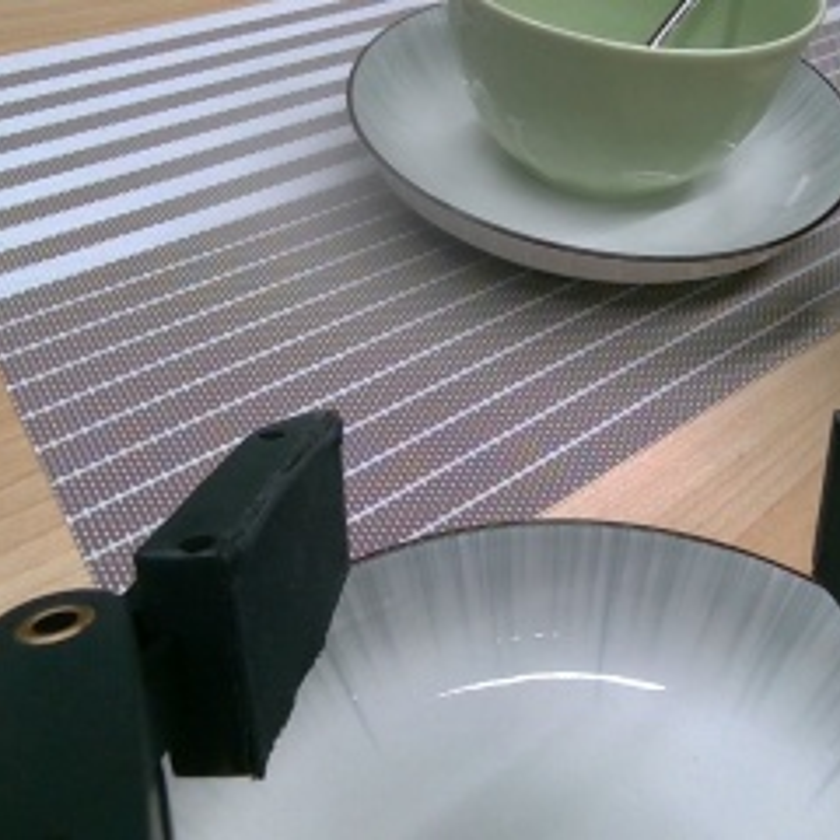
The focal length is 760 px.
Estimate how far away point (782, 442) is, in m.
0.22
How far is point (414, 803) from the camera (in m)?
0.14
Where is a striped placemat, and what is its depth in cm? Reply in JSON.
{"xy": [208, 288], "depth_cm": 23.7}
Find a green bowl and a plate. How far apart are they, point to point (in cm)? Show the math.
Green bowl: pixel (617, 113), depth ≈ 22.0 cm
Plate: pixel (687, 236), depth ≈ 26.1 cm
Gap in the image plane ≈ 3.9 cm
Depth gap = 26.1 - 22.0 = 4.1 cm
Distance = sqrt(gap in the image plane^2 + depth gap^2) = sqrt(3.9^2 + 4.1^2) = 5.7 cm
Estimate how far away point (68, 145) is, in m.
0.28
